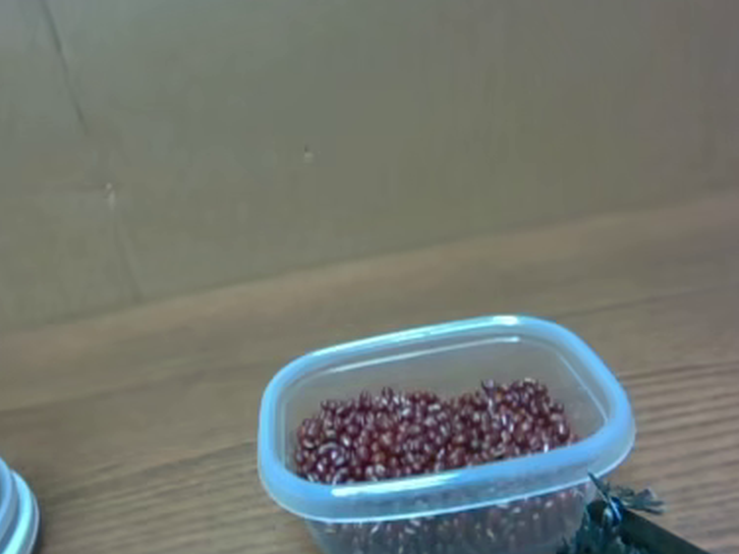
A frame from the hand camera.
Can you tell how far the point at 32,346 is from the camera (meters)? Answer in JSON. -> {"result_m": 0.573}
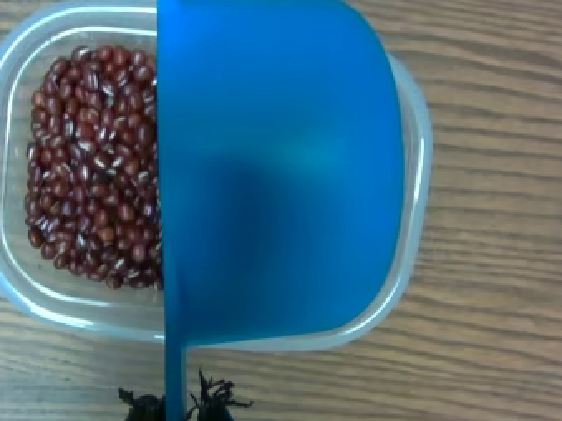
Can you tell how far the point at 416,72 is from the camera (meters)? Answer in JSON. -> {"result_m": 0.275}
